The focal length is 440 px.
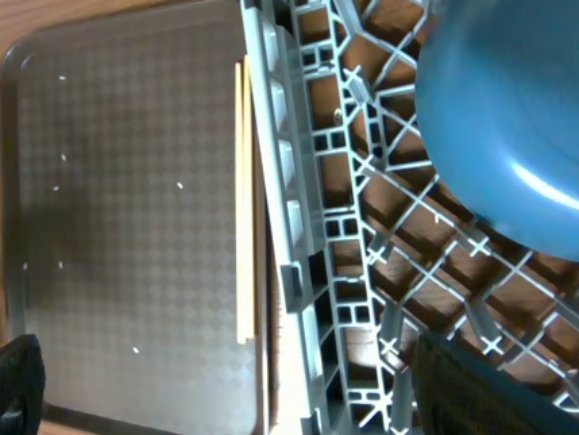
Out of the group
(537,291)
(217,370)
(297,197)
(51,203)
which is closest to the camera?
(297,197)

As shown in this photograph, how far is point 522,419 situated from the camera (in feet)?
0.249

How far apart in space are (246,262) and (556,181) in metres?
0.232

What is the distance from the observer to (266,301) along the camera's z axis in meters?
0.381

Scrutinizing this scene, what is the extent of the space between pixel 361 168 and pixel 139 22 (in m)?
0.250

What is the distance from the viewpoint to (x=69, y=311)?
1.429 feet

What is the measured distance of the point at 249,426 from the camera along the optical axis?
38.9 centimetres

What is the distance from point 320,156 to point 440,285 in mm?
128

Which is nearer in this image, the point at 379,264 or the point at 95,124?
the point at 379,264

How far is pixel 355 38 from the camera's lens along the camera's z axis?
33.9 centimetres

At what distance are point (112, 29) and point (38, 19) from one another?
0.102 metres

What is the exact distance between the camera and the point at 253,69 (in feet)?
0.874

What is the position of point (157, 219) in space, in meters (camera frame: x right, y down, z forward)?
(-0.124, 0.002, 0.400)

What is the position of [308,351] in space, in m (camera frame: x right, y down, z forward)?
(0.011, 0.084, 0.281)

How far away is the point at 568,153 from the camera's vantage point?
0.711 feet

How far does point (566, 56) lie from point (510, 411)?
0.193 meters

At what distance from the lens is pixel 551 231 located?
238mm

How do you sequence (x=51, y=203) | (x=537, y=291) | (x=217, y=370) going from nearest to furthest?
(x=537, y=291), (x=217, y=370), (x=51, y=203)

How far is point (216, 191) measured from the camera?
1.252 ft

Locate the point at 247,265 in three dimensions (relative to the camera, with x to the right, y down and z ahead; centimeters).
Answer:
(-3.7, 4.1, 37.8)

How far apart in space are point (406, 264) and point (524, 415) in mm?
273

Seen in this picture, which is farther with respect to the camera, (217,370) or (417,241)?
(217,370)

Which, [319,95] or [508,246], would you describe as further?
[319,95]
